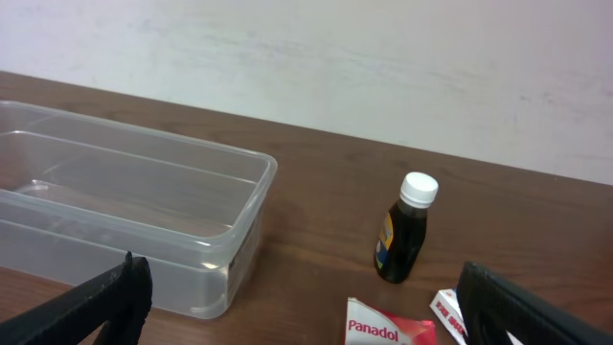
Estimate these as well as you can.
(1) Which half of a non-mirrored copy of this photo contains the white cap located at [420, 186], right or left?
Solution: Right
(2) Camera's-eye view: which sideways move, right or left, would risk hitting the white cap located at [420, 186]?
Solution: Right
